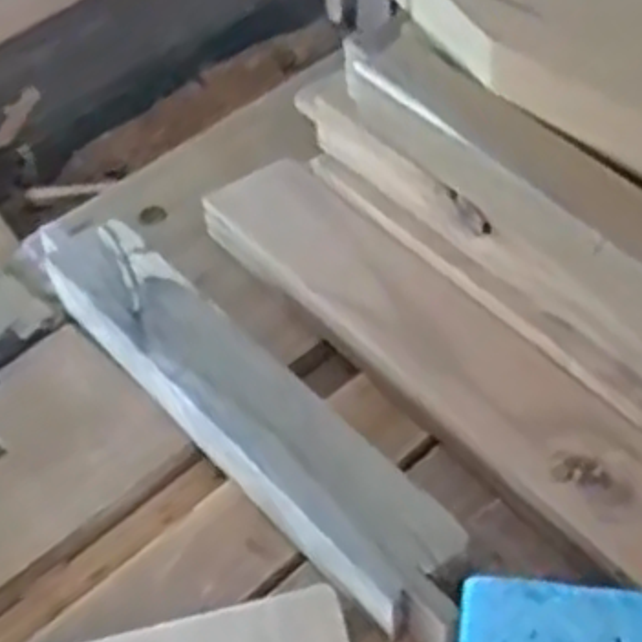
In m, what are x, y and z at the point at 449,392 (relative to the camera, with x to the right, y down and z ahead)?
(0.059, 0.033, 0.511)

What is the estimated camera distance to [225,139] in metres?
0.691

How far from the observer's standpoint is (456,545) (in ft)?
1.464

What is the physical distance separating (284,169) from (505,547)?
260 millimetres

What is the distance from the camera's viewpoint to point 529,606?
16.26 inches

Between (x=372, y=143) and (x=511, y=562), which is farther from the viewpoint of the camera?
(x=372, y=143)

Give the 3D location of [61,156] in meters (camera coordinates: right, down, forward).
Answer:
(-0.213, -0.135, 0.915)

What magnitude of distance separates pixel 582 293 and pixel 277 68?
1.783ft

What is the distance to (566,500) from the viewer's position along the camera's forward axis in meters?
0.469

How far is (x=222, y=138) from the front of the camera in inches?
27.23

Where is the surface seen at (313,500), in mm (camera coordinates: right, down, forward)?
(-3, 76, 469)

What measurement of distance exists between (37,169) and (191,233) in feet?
1.004

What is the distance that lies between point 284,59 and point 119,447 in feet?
1.742

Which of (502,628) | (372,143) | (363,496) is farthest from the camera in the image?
(372,143)

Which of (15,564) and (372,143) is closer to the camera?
(15,564)

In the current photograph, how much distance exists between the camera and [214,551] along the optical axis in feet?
1.614

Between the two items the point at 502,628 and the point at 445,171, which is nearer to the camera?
the point at 502,628

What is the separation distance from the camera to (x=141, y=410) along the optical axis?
55.6cm

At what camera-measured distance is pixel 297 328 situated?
596 mm

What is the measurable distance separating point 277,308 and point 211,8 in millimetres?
481

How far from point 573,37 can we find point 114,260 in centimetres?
25.4

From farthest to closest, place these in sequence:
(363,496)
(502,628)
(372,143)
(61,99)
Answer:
1. (61,99)
2. (372,143)
3. (363,496)
4. (502,628)

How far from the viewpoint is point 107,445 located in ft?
1.781
